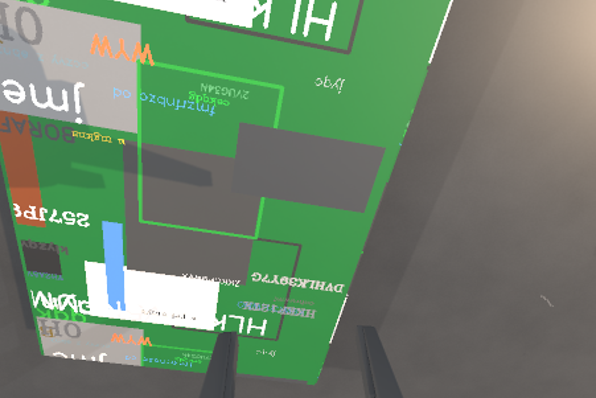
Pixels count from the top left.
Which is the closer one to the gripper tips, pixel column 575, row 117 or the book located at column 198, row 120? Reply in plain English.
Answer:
Considering pixel column 575, row 117 and the book located at column 198, row 120, the one nearest the gripper tips turns out to be the book located at column 198, row 120.
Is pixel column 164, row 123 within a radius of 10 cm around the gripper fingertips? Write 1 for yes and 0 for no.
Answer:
1
